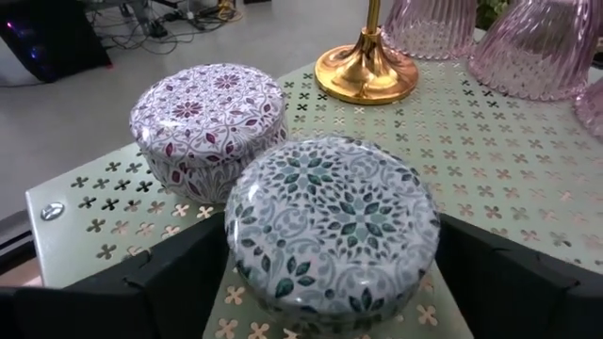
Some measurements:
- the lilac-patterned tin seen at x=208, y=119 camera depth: 11 cm.
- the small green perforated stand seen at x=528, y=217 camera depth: 14 cm.
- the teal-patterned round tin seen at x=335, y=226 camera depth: 8 cm.
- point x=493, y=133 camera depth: 17 cm.
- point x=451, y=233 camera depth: 9 cm.
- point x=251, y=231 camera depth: 8 cm.
